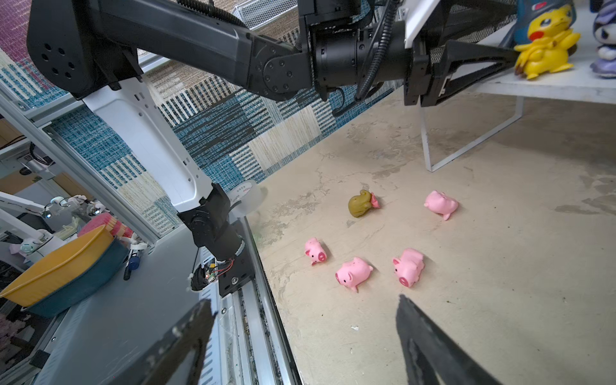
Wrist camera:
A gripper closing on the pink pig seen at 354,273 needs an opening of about 3.4 cm.
